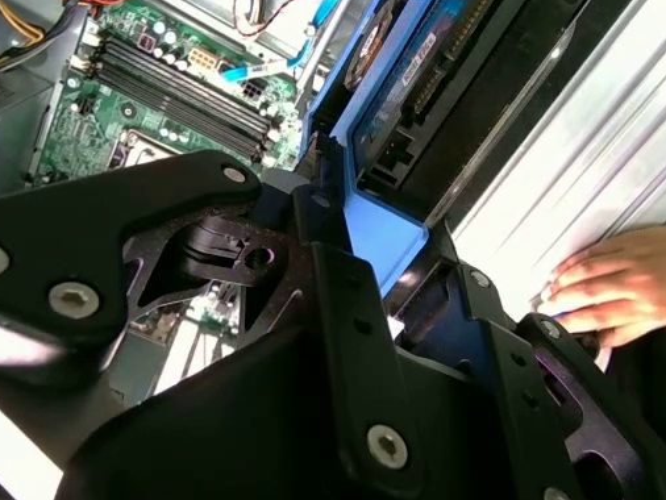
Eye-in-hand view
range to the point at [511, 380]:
88mm.
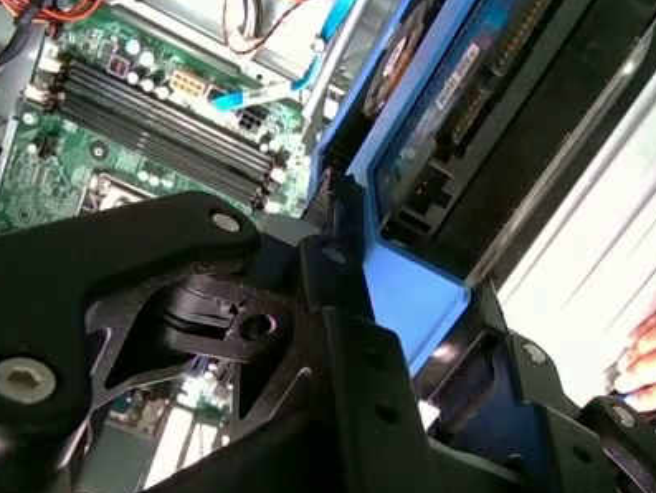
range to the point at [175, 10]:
387mm.
